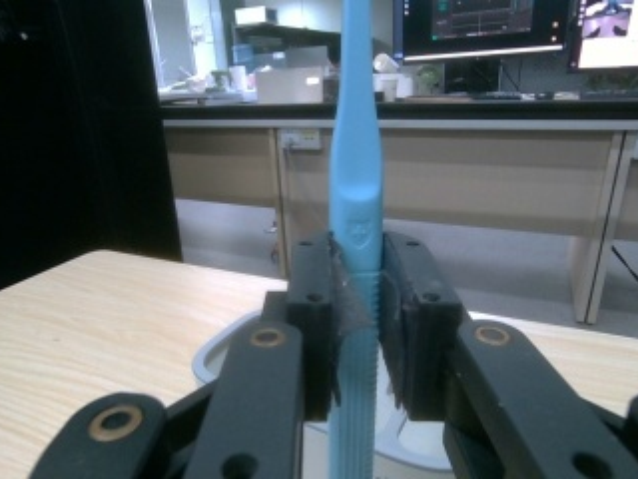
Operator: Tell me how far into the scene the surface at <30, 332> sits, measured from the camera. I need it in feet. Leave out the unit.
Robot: 1.5
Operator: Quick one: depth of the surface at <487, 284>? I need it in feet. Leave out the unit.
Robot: 6.2
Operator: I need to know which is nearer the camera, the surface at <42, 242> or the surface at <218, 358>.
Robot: surface at <218, 358>
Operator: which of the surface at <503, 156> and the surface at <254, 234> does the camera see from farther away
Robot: surface at <254, 234>
